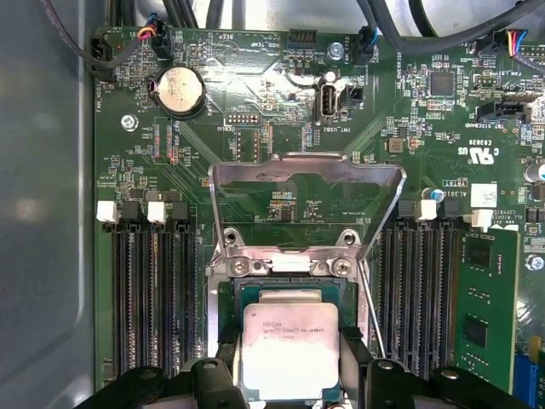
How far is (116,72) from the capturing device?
6.02 inches

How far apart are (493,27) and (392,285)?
4.92 inches

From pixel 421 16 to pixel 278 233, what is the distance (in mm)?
125

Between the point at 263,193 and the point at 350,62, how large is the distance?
7.4 cm

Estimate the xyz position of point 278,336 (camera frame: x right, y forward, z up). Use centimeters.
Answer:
(0.3, 15.1, -5.7)

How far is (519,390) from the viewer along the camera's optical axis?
6.36 inches

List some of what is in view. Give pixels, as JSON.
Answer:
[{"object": "cpu cover", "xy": [306, 164]}]

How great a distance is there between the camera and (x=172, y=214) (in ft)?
0.462

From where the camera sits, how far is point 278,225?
0.519ft

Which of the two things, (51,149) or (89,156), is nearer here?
(51,149)

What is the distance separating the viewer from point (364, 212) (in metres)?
0.160

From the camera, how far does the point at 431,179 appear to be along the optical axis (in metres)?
0.161

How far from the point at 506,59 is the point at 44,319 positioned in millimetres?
230

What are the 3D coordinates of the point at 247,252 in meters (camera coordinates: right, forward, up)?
(-0.011, 0.154, -0.020)

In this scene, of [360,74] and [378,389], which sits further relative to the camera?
[360,74]

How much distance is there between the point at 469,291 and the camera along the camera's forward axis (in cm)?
14.8

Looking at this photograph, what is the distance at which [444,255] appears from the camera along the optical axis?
0.157 m

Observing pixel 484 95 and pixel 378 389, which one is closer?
pixel 378 389
